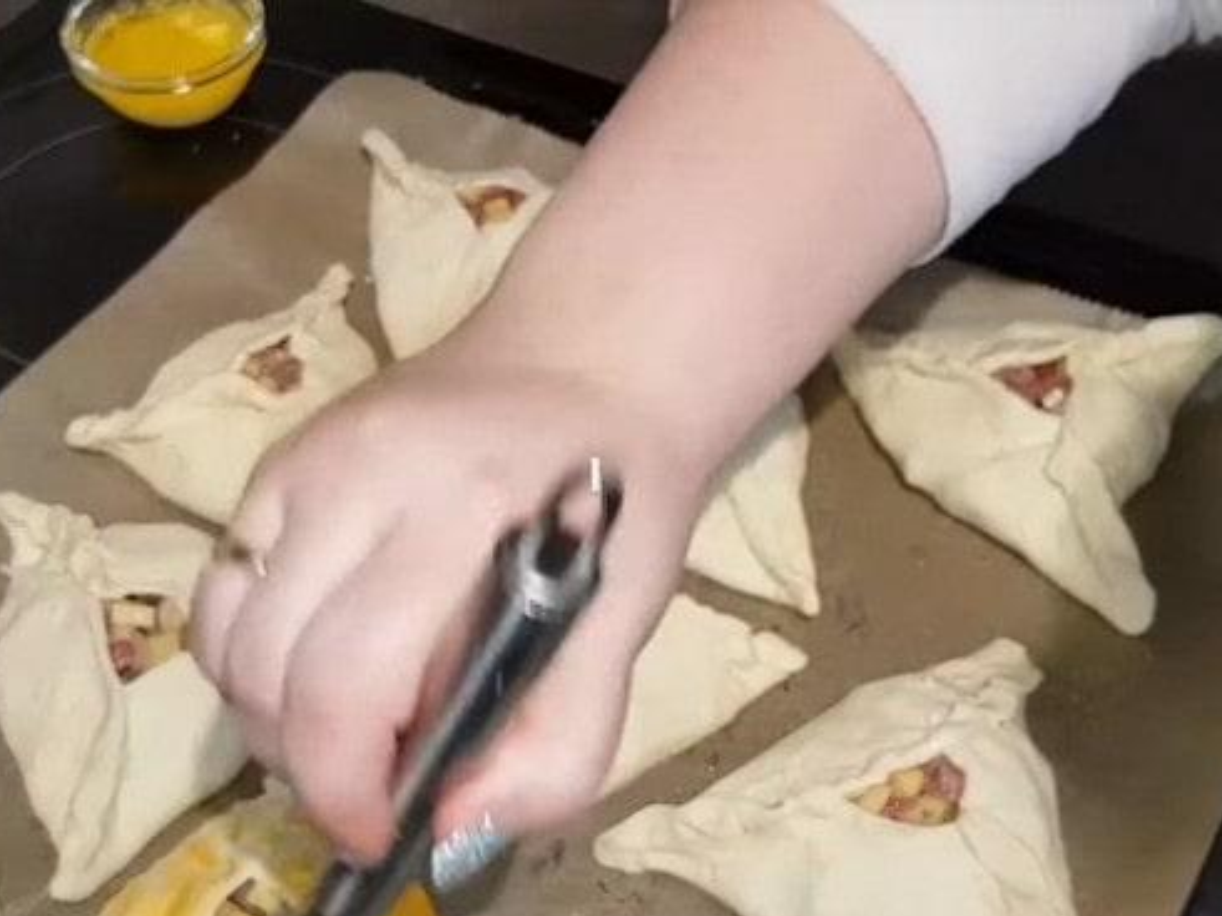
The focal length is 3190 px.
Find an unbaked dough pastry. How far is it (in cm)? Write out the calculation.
Pixel: (899, 845)
Opposite edges: (635, 815), (1068, 899)
Apparent span = sqrt((1068 - 635)**2 + (899 - 815)**2) = 441 px
True span ~ 12.4 cm
Depth = focal length * true span / apparent span = 3190 * 12.4 / 441 = 89.7 cm
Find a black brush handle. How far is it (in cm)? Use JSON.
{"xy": [479, 693], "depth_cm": 63.4}
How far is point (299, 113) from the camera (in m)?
1.120
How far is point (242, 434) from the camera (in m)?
1.016
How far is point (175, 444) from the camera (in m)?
1.007
